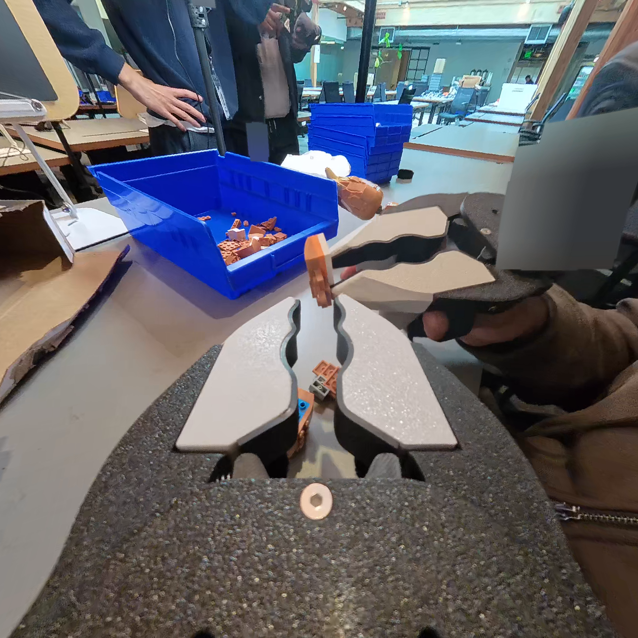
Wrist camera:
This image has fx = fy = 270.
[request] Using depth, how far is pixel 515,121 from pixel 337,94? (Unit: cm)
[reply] 263.9
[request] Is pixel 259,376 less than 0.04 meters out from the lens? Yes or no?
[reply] no
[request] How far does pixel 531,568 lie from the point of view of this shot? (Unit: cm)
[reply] 4.2
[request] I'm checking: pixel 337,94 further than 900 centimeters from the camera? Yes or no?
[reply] no
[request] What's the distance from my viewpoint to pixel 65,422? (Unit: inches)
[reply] 8.2
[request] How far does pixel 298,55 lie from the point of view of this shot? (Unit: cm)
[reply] 109.8
